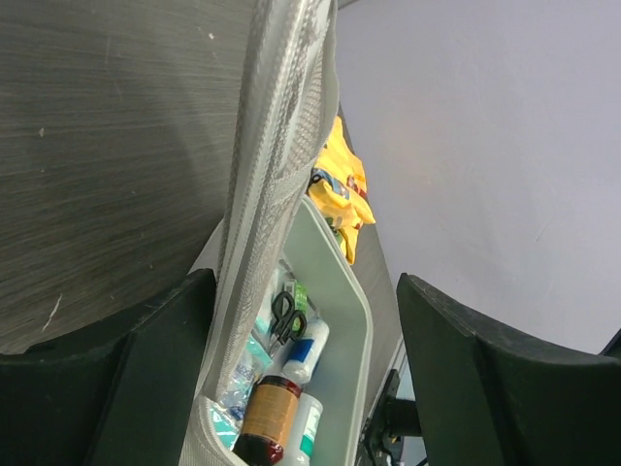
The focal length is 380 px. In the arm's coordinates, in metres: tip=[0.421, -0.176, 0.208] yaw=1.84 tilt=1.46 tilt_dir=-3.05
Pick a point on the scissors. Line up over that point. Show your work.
Scissors: at (287, 315)
Where the gripper would land: (49, 333)
Error right in the picture: about 0.219 m
Error up in the picture: about 0.061 m
Picture right, in the arm's axes = (cos(yaw), sin(yaw)) = (cos(1.84), sin(1.84)) = (-0.266, 0.964)
Picture up, in the arm's axes = (-sin(yaw), cos(yaw)) = (-0.964, -0.266)
Move = error right * picture right + error up * picture up = 0.219 * (-0.266, 0.964) + 0.061 * (-0.964, -0.266) = (-0.117, 0.195) m
Target = tip + move = (0.421, -0.176) + (-0.117, 0.195) = (0.304, 0.019) m
Distance to move = sqrt((-0.117)^2 + 0.195^2) = 0.227 m
Lined up to begin with (within 0.02 m)? 0.227 >= 0.02, so no
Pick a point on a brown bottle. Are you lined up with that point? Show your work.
Brown bottle: at (273, 405)
Where the gripper would land: (49, 333)
Error right in the picture: about 0.195 m
Error up in the picture: about -0.032 m
Picture right, in the arm's axes = (cos(yaw), sin(yaw)) = (cos(1.84), sin(1.84)) = (-0.266, 0.964)
Picture up, in the arm's axes = (-sin(yaw), cos(yaw)) = (-0.964, -0.266)
Move = error right * picture right + error up * picture up = 0.195 * (-0.266, 0.964) + (-0.032) * (-0.964, -0.266) = (-0.021, 0.196) m
Target = tip + move = (0.421, -0.176) + (-0.021, 0.196) = (0.400, 0.020) m
Distance to move = sqrt((-0.021)^2 + 0.196^2) = 0.197 m
Lined up (within 0.02 m)? 0.197 >= 0.02, so no
